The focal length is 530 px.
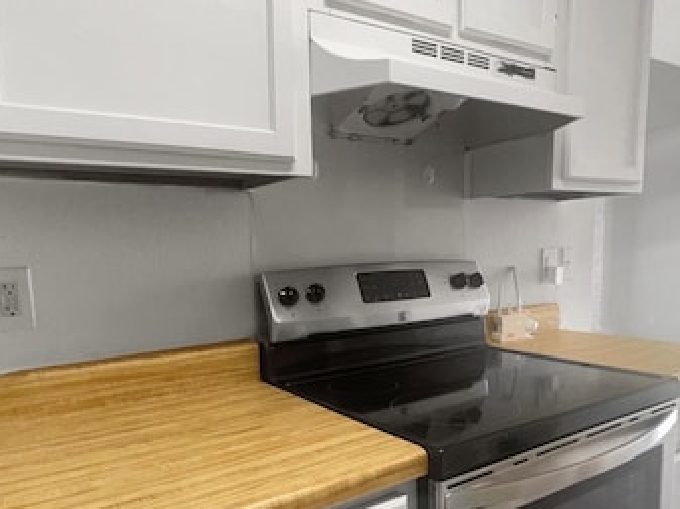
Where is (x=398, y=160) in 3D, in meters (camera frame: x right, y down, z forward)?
(0.17, -0.27, 1.65)

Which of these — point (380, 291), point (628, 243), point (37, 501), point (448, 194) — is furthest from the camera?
point (628, 243)

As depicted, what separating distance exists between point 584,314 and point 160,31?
1.94 meters

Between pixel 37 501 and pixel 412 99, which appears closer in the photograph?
pixel 37 501

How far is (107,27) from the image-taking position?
0.89 m

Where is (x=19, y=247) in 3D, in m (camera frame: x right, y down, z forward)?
(-0.67, -0.01, 1.07)

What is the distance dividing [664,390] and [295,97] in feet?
3.41

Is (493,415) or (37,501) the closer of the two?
(37,501)

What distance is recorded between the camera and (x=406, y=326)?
1490 millimetres

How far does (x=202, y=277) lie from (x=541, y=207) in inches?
52.2

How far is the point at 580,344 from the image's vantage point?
1.75 metres

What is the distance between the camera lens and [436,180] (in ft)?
5.71

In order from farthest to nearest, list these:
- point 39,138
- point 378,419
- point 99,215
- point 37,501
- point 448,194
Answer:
1. point 448,194
2. point 99,215
3. point 378,419
4. point 39,138
5. point 37,501

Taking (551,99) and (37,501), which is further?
(551,99)

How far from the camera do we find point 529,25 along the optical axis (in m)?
1.45

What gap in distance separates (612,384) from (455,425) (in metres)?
0.48

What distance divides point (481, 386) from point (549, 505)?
1.02 feet

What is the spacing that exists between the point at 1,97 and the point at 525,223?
167cm

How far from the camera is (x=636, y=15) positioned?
5.73 ft

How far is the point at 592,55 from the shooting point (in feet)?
5.34

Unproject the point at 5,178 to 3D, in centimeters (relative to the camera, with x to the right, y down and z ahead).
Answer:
(-67, -15, 106)

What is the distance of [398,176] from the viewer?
165 cm

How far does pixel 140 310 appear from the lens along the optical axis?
1.20 meters
